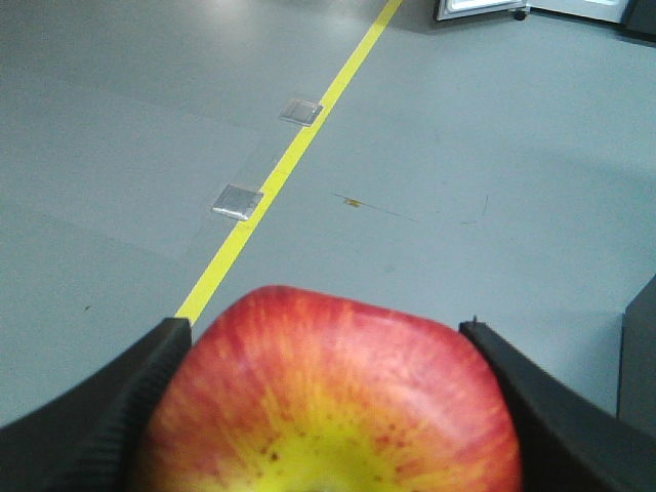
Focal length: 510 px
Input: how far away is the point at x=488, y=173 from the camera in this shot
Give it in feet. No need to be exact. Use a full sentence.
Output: The picture puts the point at x=488, y=173 at a depth of 5 feet.
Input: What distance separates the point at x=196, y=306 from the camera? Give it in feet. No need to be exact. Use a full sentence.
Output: The camera sees the point at x=196, y=306 at a depth of 4 feet.
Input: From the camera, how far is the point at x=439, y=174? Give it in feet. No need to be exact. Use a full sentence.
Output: The point at x=439, y=174 sits 5 feet from the camera.
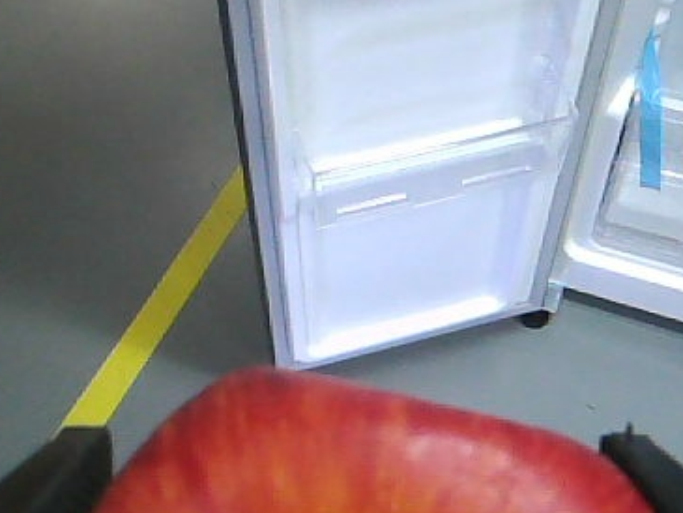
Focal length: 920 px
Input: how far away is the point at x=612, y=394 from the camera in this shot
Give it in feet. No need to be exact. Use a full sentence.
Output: The picture puts the point at x=612, y=394 at a depth of 4 feet.
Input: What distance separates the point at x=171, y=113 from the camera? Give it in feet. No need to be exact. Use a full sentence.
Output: The camera sees the point at x=171, y=113 at a depth of 5 feet.
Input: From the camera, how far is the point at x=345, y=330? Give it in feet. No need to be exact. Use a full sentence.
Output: The point at x=345, y=330 sits 4 feet from the camera.
